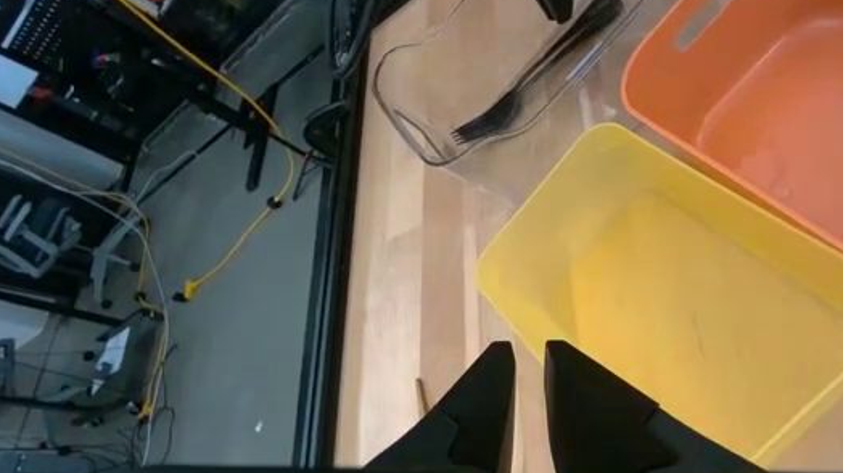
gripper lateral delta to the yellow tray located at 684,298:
Right 11 cm.
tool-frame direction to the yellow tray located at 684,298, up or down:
Down.
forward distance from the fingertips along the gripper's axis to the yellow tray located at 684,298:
19 cm.
